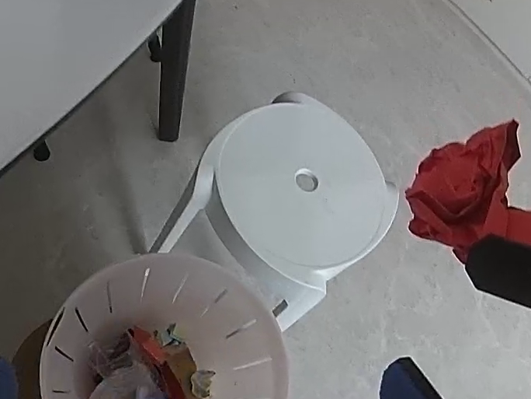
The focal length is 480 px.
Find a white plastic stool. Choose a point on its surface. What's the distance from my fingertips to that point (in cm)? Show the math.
Where the fingertips would meet: at (194, 363), depth: about 13.1 cm
White plastic stool: at (293, 194), depth: about 66.1 cm
Forward = object depth - fingertip depth = 66.1 - 13.1 = 53.0 cm
Right of the fingertips: about 13.8 cm
Down from the fingertips: about -9.7 cm
Total distance = sqrt(forward^2 + right^2 + down^2) = sqrt(53.0^2 + 13.8^2 + (-9.7)^2) = 55.6 cm
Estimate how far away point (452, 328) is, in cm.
112.3
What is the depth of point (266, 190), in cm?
65.5
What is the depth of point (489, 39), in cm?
153.5
